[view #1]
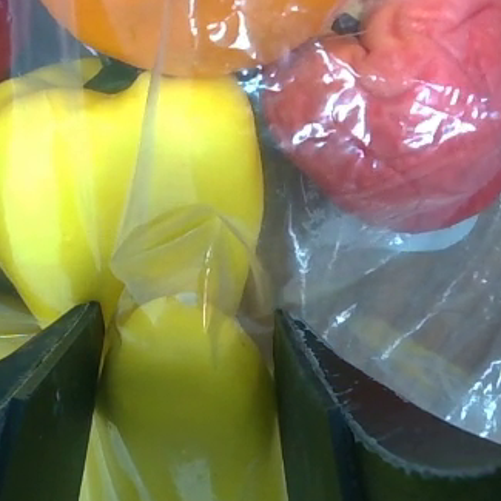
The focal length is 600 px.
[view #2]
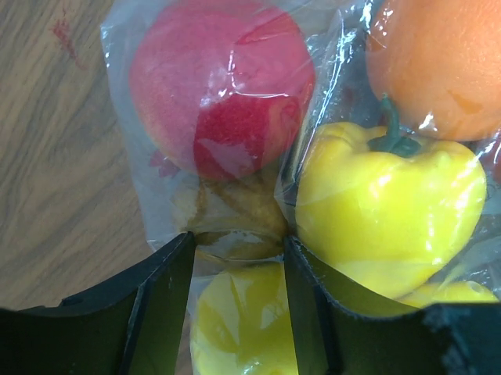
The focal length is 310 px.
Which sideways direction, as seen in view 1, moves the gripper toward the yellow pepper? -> Left
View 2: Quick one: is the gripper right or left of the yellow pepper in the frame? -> Left
